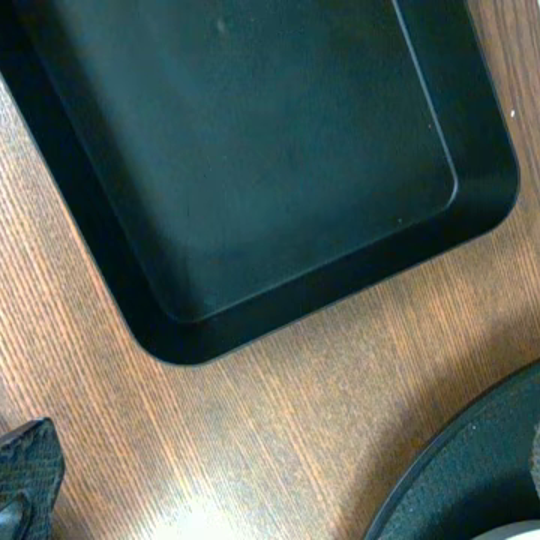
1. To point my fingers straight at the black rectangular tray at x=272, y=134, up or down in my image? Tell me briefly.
Up, in the image.
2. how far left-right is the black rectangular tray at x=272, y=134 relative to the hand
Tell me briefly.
1.5 centimetres to the left or so.
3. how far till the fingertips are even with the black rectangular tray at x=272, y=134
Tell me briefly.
17.5 centimetres along the approach axis.
